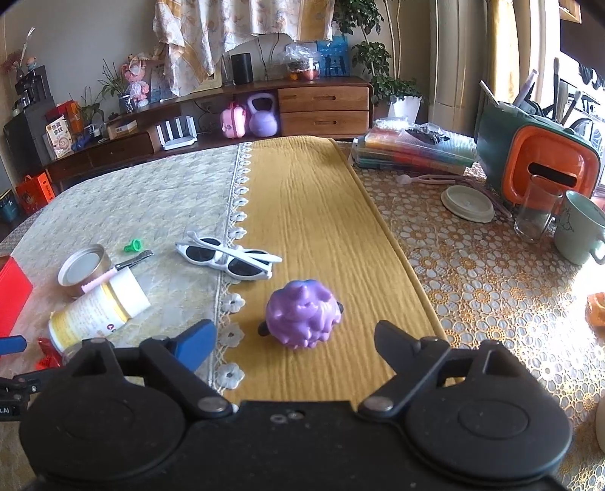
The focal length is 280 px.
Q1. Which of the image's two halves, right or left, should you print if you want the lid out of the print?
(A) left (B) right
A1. (A) left

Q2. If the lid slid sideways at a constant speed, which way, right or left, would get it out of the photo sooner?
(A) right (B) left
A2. (A) right

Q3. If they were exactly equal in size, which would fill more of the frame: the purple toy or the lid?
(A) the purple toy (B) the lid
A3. (A) the purple toy

